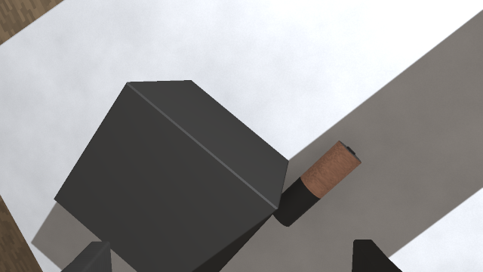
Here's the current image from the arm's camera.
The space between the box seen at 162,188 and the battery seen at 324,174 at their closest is 0.010 m.
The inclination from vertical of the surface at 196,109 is 0°.
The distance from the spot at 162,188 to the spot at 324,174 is 0.108 m.
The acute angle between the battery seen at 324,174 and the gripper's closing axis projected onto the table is 48°.
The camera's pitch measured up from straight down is 16°.
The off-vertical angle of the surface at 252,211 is 90°.
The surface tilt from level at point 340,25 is 0°.
